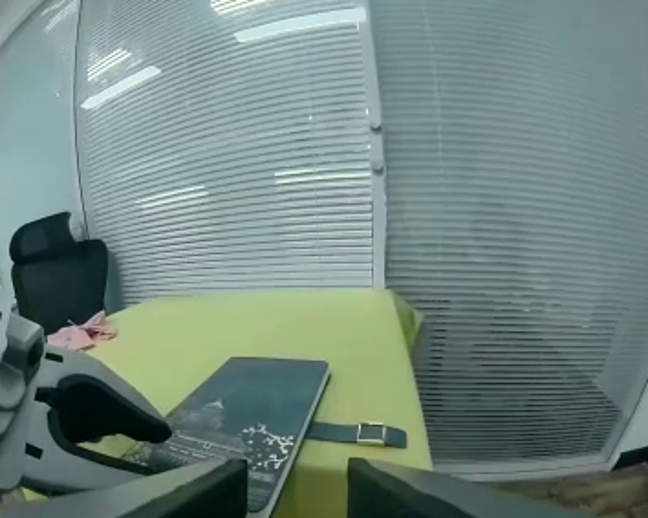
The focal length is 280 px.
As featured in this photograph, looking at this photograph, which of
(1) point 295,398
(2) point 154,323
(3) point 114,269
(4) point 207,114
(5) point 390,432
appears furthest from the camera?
(3) point 114,269

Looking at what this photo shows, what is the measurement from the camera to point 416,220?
723 mm

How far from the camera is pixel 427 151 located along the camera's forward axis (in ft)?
2.286

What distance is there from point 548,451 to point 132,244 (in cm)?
170.8

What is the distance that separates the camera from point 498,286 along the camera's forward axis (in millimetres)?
703

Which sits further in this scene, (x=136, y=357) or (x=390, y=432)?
(x=136, y=357)

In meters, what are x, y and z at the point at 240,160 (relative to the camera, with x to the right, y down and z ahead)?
(-0.227, -0.282, 0.760)

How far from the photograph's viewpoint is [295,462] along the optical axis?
0.179 m

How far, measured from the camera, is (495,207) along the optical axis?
2.239 ft

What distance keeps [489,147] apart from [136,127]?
1043 mm

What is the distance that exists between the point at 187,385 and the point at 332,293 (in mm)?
461

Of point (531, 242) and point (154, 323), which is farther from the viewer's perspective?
point (531, 242)

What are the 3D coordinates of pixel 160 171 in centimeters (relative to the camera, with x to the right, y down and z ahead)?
(-50.6, -29.7, 80.2)

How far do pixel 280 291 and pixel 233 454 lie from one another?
1.940ft

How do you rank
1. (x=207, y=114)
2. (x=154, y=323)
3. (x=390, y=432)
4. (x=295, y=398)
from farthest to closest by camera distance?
(x=207, y=114) → (x=154, y=323) → (x=295, y=398) → (x=390, y=432)

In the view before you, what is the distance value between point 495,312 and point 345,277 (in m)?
0.439

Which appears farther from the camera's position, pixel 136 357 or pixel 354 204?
pixel 354 204

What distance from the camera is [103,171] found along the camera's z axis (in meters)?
0.834

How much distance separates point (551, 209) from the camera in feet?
2.140

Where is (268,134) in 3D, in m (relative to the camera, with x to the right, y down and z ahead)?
(-0.146, -0.342, 0.740)

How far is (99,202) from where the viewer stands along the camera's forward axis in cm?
85.3

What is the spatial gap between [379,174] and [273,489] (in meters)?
0.693

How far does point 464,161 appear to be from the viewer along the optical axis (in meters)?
0.684
